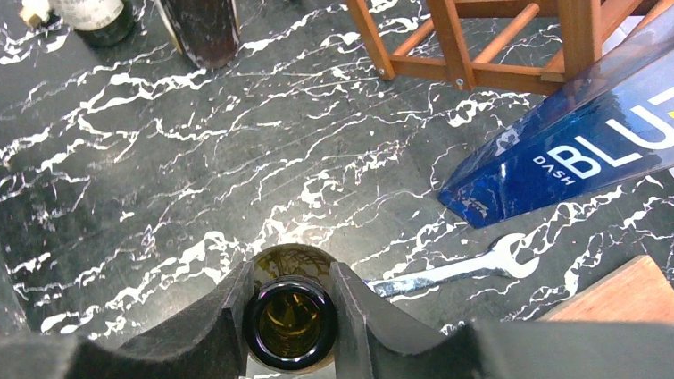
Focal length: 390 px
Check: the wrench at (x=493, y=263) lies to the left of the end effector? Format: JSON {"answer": false}
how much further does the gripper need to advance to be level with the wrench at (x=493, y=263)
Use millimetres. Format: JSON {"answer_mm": 143}
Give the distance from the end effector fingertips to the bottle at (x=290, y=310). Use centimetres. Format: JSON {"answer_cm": 2.3}
